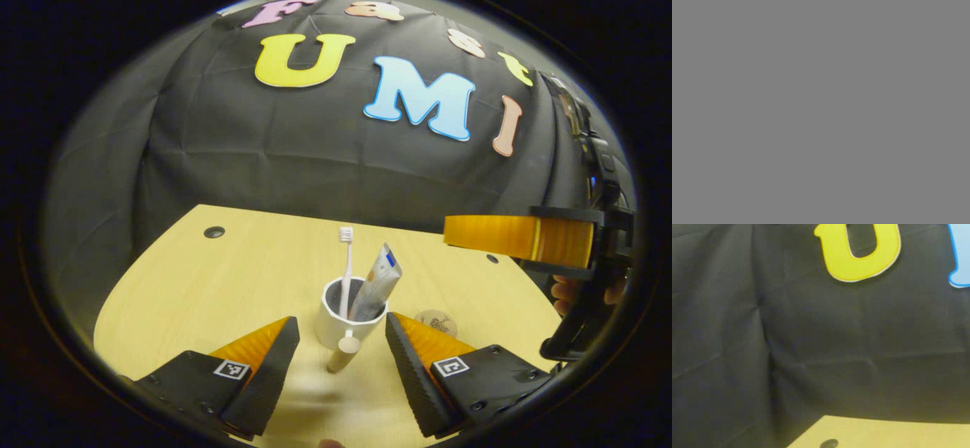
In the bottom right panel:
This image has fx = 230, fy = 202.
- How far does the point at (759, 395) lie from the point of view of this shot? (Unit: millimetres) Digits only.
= 952
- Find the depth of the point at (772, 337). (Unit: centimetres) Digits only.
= 100.4
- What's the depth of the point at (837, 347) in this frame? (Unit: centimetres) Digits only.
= 76.3
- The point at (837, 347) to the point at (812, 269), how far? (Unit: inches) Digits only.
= 12.7
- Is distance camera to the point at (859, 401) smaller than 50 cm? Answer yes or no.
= No.
